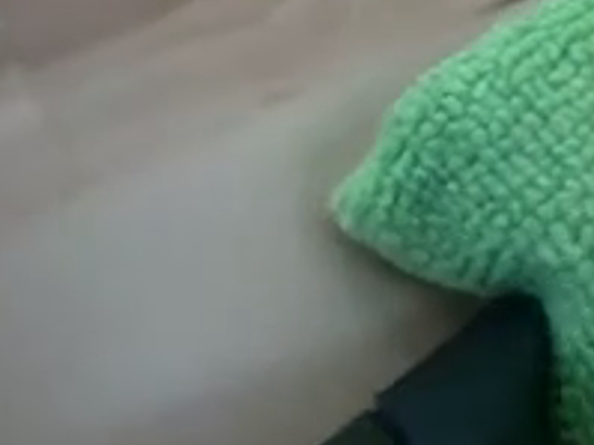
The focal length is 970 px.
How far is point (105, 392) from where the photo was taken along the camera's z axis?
0.086 meters

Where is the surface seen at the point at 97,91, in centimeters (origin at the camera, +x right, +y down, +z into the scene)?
(-1.6, -1.1, 8.9)

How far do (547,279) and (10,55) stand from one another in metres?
0.051

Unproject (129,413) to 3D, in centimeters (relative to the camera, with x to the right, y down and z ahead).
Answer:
(-1.3, 1.6, 8.7)

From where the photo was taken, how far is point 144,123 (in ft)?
0.296

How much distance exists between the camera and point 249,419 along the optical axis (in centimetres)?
9.0

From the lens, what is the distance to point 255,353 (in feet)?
0.298

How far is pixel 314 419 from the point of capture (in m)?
0.092

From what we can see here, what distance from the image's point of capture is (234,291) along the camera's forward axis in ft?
0.298

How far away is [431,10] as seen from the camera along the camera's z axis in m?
0.101

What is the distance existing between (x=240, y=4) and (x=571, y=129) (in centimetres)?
3.4

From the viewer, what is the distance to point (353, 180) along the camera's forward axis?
94 millimetres

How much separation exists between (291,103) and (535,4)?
3.2cm

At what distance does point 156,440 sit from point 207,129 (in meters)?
0.027

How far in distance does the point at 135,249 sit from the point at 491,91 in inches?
1.36

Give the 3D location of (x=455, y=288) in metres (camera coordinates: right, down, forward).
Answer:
(0.015, 0.006, 0.094)

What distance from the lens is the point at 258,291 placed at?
0.091 meters
